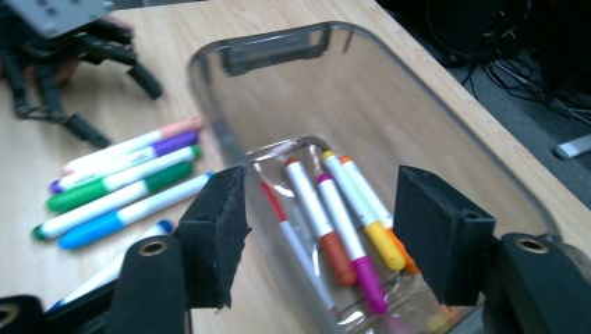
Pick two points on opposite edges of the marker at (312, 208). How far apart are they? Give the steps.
Actual span ≈ 13.8 cm
Edge pixels: (287, 158), (350, 284)
Span in the image = √((350 - 287)² + (284 - 158)²) = 141 px
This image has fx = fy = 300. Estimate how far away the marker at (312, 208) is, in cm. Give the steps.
Depth = focal length · actual span / span in the image = 300 · 13.8 / 141 = 29.4 cm
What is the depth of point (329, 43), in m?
0.267
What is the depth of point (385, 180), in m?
0.323
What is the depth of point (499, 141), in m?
0.405
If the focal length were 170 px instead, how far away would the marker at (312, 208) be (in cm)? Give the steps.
Depth = focal length · actual span / span in the image = 170 · 13.8 / 141 = 16.6 cm
